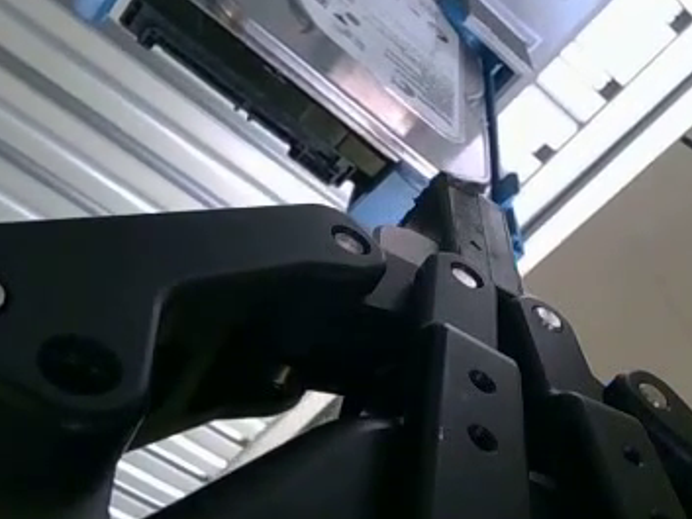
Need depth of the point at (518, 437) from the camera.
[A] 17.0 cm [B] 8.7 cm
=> [B] 8.7 cm
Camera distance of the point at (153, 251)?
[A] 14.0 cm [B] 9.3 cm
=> [B] 9.3 cm
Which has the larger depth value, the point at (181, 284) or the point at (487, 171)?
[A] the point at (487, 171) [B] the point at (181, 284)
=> [A] the point at (487, 171)
